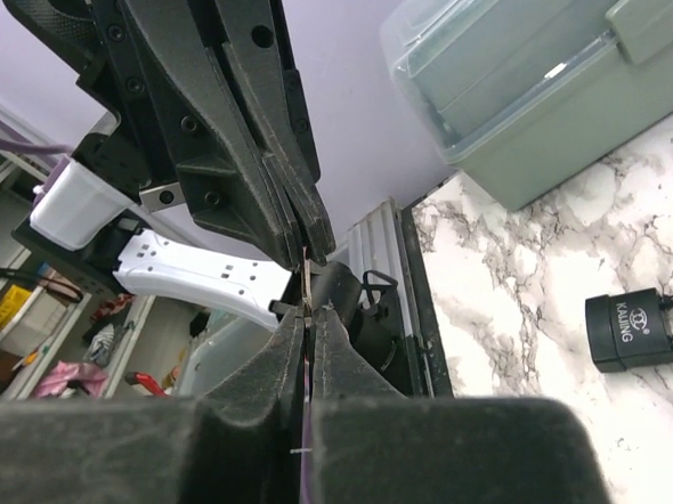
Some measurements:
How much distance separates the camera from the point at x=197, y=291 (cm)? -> Around 44.7 centimetres
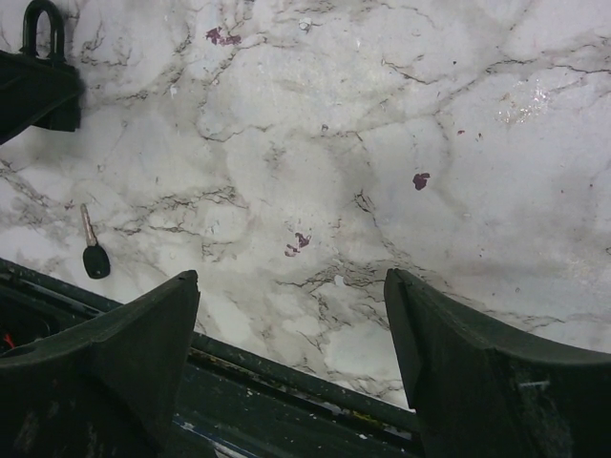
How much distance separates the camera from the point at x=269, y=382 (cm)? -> Around 27.3 centimetres
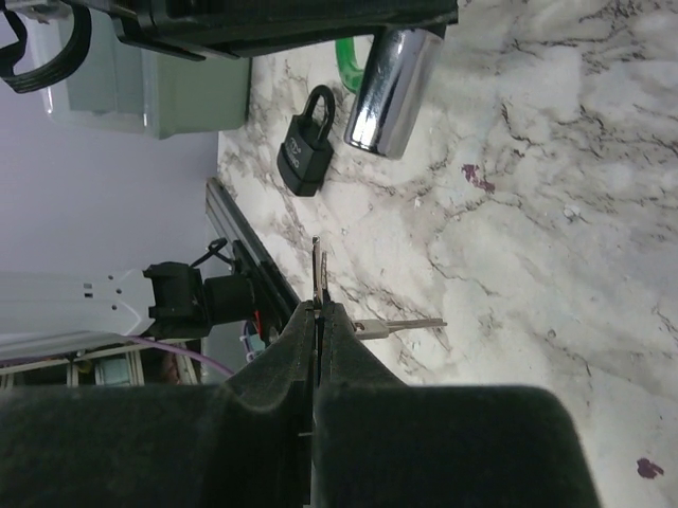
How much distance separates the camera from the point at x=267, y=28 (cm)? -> Around 11.9 centimetres
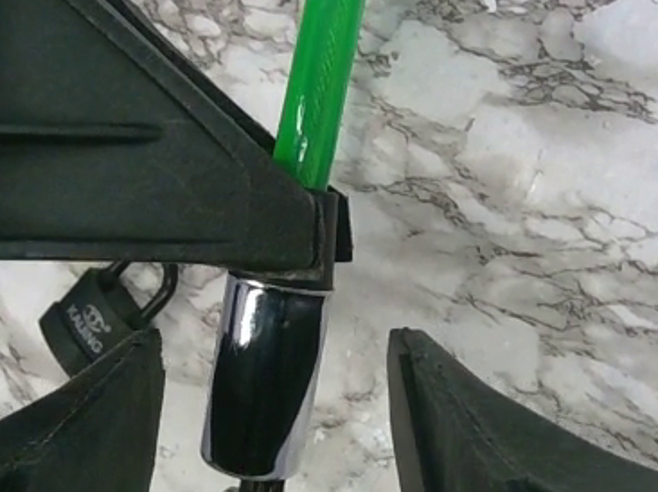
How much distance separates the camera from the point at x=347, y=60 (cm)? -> Around 13.7 centimetres
